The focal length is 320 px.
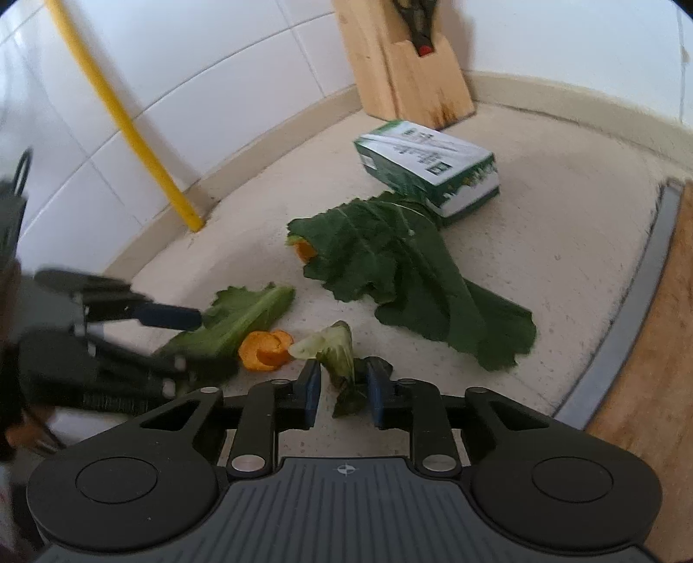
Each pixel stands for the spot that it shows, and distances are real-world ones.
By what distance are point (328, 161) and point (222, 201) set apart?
0.514 feet

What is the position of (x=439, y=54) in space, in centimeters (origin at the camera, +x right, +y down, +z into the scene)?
(10.2, -25.8, 26.9)

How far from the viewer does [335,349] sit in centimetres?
14.5

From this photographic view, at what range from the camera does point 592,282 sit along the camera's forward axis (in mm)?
150

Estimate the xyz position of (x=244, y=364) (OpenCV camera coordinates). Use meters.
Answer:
(-0.064, 0.045, 0.195)

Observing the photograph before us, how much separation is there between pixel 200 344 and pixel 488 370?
181 millimetres

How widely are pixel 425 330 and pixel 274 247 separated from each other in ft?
0.549

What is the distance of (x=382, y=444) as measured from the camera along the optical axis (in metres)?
0.146

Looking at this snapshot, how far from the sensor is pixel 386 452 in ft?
0.468

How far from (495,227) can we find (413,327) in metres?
0.096

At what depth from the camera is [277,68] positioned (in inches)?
14.44

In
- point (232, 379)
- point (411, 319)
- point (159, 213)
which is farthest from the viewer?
point (159, 213)

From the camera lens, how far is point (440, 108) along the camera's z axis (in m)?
0.304

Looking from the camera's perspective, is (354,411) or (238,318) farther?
(238,318)

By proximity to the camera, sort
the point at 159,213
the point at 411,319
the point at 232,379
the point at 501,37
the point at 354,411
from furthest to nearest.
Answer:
the point at 159,213
the point at 501,37
the point at 232,379
the point at 411,319
the point at 354,411

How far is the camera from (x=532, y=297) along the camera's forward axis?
6.41 inches

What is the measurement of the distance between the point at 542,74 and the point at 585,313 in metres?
0.291

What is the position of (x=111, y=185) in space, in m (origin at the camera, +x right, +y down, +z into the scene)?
(-0.305, -0.140, 0.324)

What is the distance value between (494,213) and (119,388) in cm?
25.3

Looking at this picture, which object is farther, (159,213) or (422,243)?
(159,213)

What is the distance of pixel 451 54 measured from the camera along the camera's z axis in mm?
273

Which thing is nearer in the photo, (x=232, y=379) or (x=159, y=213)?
(x=232, y=379)

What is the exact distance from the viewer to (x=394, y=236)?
0.203 metres
